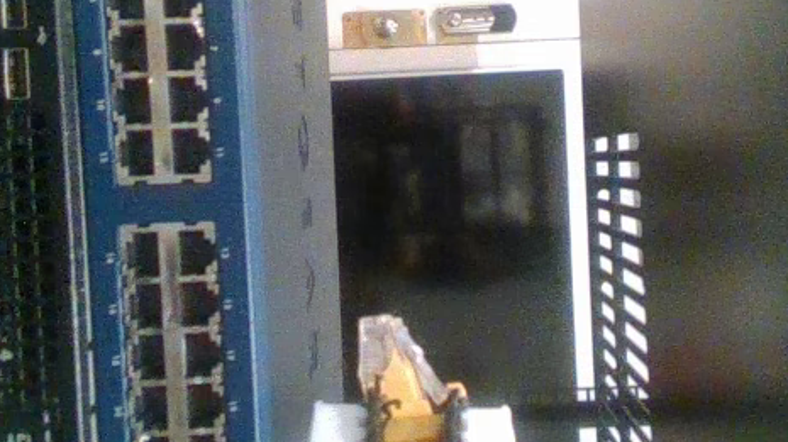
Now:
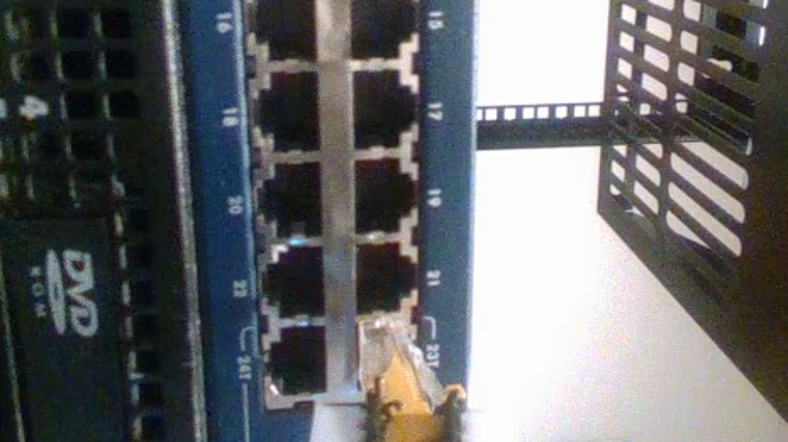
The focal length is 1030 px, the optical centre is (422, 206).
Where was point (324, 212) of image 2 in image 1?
[169, 415]
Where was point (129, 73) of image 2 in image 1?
[54, 337]
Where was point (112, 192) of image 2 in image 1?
[42, 398]
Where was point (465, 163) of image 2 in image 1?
[249, 385]
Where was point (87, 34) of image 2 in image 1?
[33, 317]
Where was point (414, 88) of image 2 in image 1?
[218, 342]
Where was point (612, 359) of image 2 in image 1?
out of view
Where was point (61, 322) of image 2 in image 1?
out of view
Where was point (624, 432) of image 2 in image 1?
out of view
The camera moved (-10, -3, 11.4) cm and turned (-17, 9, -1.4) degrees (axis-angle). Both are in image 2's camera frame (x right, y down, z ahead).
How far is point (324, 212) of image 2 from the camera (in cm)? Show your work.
Match in image 1: (169, 415)
Lens distortion: small
With the camera's turn undone = (169, 415) rotated by (17, -9, 1.4) degrees = (-8, 100)
Parallax in x = -8 − 324 = -332 px
Pixels from centre = -8 − 422 = -430 px
Depth = (focal length × move right − pixels from centre × move ahead) / parallax = (1030 × (-10) − (-430) × 11.4) / (-332) = (-10300 − (-4902)) / (-332) = -5398 / (-332) = 16.3 cm
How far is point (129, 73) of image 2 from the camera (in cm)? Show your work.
Match in image 1: (54, 337)
Lens distortion: small
With the camera's turn undone = (54, 337) rotated by (17, -9, 1.4) degrees = (-145, 15)
Parallax in x = -145 − 129 = -274 px
Pixels from centre = -145 − 422 = -567 px
Depth = (focal length × move right − pixels from centre × move ahead) / parallax = (1030 × (-10) − (-567) × 11.4) / (-274) = (-10300 − (-6463.8)) / (-274) = -3836.2 / (-274) = 14.0 cm
